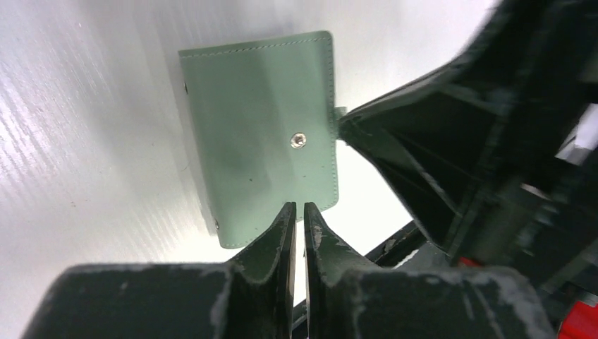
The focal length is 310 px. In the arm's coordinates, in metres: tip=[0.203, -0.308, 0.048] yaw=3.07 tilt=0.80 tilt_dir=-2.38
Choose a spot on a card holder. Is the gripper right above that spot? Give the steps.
Card holder: pixel (260, 135)
Where the gripper would land: (273, 191)
Error right in the image: about -0.007 m
Error up in the image: about 0.034 m
Image right, in the arm's axes = (cos(yaw), sin(yaw)) = (cos(3.07), sin(3.07)) = (-0.997, 0.072)
Image up, in the arm's axes = (-sin(yaw), cos(yaw)) = (-0.072, -0.997)
Move = error right * image right + error up * image up = -0.007 * (-0.997, 0.072) + 0.034 * (-0.072, -0.997) = (0.005, -0.034) m
Target = tip + move = (0.203, -0.308) + (0.005, -0.034) = (0.208, -0.342) m
Distance to move = sqrt(0.005^2 + (-0.034)^2) = 0.034 m
Lined up (within 0.02 m)? 0.034 >= 0.02, so no
